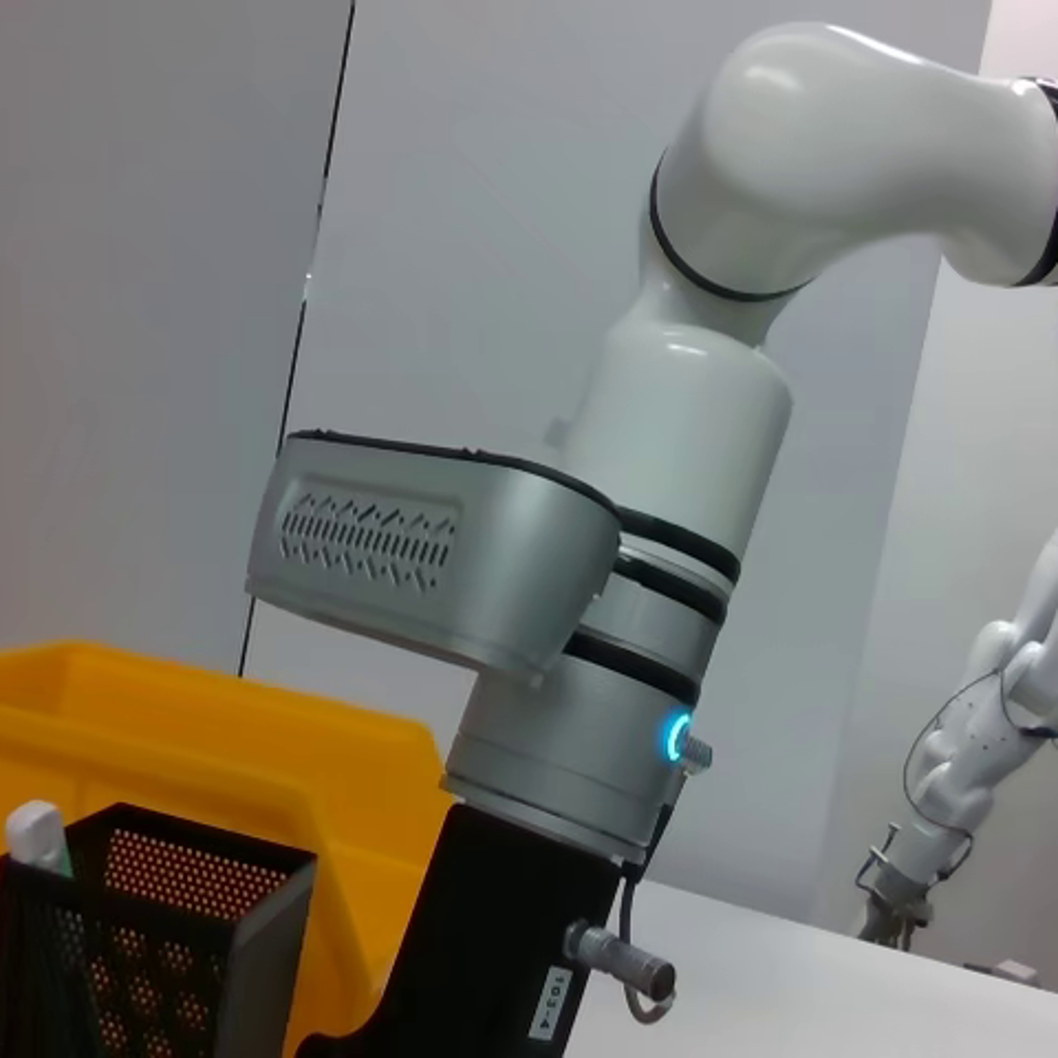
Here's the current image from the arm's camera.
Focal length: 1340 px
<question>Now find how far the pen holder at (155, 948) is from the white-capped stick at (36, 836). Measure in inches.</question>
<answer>1.8 in.</answer>
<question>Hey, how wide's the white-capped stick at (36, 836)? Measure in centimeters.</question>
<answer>1.7 cm.</answer>
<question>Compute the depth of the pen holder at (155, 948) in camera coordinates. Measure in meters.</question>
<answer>0.364 m.</answer>
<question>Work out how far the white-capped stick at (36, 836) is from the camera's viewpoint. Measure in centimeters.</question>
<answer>37.5 cm.</answer>
